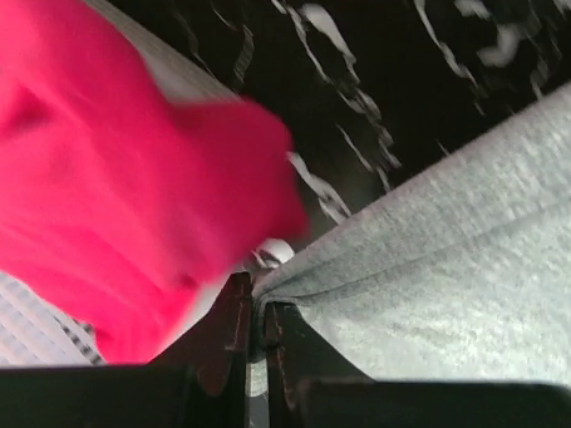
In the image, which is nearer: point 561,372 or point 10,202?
point 10,202

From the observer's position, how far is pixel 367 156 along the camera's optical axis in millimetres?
247

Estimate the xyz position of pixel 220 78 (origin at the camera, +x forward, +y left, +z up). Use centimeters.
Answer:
(26.6, 3.6, 7.3)

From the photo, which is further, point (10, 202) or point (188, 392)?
point (10, 202)

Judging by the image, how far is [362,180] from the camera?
25.2 cm

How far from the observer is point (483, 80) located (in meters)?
0.213

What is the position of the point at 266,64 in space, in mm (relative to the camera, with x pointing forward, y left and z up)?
(252, 10, 76)

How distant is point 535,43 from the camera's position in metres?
0.200

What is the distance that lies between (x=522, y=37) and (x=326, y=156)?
10.1 cm

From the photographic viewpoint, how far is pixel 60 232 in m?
0.177

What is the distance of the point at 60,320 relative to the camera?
13.14 inches

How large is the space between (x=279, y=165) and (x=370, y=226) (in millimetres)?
34

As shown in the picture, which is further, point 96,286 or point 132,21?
point 132,21

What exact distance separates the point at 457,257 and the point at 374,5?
0.402 feet

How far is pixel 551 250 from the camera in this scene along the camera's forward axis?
0.534ft

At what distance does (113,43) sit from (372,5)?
0.138 meters

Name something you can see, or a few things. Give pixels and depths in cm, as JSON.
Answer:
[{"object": "grey hem", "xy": [517, 249], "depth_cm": 16.2}]

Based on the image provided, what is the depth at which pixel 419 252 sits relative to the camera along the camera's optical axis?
16.0 cm
